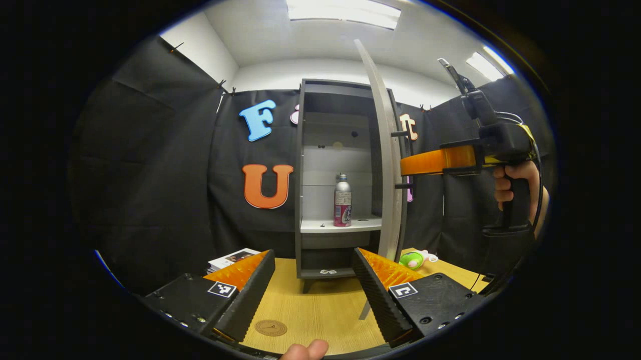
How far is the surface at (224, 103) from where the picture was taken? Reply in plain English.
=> I'd estimate 0.889 m.
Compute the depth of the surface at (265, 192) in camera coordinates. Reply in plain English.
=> 0.884 m or so.
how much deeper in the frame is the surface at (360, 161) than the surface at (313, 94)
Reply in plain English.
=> by 0.258 m
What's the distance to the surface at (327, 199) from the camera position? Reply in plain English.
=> 0.774 m, roughly.
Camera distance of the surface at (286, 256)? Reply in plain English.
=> It's roughly 0.842 m from the lens.
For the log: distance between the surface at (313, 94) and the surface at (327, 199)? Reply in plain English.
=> Roughly 0.543 m.
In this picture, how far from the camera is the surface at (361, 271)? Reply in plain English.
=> 0.118 m from the camera.
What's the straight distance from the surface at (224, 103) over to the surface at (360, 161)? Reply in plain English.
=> 1.059 m or so.
